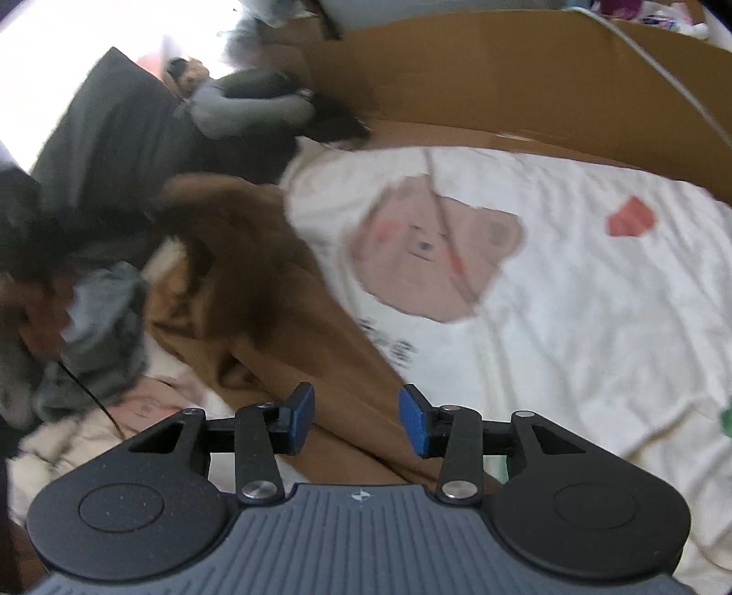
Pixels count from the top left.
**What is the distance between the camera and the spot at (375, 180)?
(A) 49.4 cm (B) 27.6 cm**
A

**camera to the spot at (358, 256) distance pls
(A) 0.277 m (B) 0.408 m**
B

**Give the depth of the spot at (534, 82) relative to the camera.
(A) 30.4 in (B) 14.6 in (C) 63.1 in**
B

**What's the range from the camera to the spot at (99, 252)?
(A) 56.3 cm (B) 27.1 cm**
A

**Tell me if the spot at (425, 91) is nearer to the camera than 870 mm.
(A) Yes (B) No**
A

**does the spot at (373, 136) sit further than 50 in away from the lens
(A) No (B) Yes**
A

